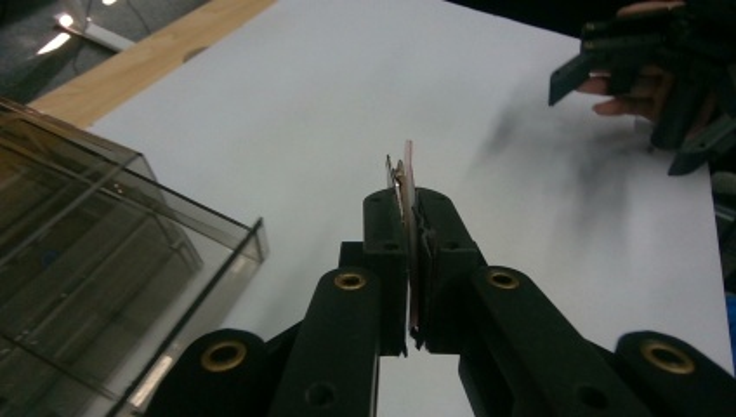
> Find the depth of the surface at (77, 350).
Maybe 17.7cm.
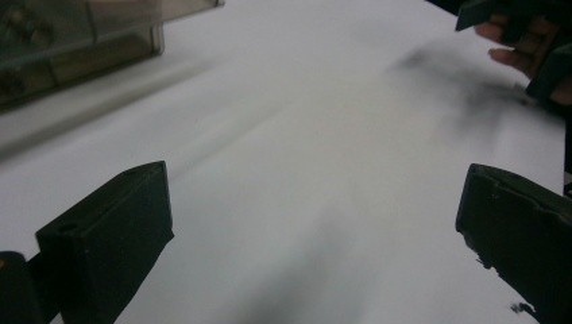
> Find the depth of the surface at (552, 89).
Maybe 31.1cm.
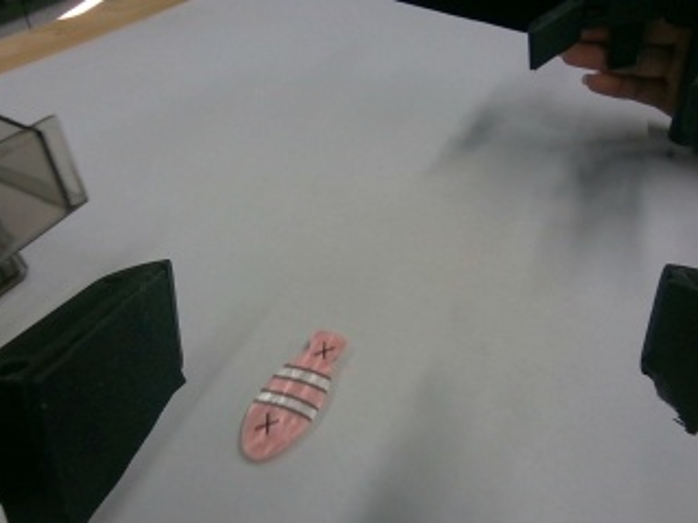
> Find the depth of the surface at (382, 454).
Maybe 17.1cm.
